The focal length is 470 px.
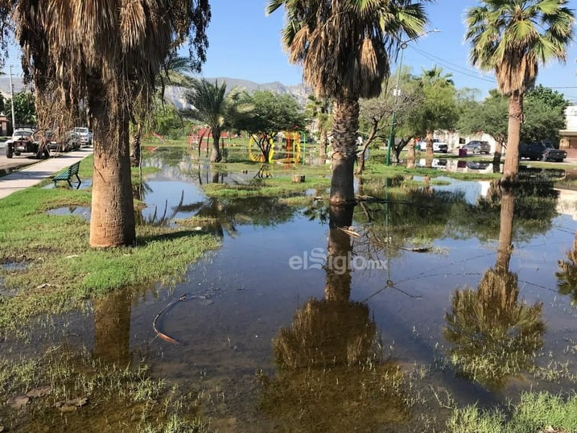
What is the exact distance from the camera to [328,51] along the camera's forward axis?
13756 millimetres

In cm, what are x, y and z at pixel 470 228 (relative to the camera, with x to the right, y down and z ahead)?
(495, 31, 1273)

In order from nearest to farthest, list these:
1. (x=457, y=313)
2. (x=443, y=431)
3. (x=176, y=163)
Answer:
(x=443, y=431) < (x=457, y=313) < (x=176, y=163)

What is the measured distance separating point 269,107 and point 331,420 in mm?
30178

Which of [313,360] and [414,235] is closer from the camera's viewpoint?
[313,360]

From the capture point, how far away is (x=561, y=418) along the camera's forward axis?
398 cm

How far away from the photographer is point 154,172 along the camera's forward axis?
2510 cm

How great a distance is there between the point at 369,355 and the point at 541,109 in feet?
140

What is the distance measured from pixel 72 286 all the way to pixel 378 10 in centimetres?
1099

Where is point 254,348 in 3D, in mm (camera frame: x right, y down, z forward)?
(-381, 1490, 5276)

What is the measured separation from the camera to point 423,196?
1883 cm

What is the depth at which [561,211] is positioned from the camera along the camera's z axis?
1585cm

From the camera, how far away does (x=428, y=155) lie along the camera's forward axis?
117 feet

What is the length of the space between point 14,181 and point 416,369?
18.1 m

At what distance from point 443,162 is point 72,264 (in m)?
37.2

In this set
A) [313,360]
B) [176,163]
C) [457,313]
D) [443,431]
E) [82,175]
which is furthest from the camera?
[176,163]

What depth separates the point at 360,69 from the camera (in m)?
13.8

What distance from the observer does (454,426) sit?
388 centimetres

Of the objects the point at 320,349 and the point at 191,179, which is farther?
the point at 191,179

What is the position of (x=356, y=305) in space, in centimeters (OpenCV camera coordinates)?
(100, 130, 684)

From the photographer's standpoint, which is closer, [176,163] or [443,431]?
[443,431]

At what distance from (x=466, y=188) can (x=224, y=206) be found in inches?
499

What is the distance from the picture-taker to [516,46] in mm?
20148
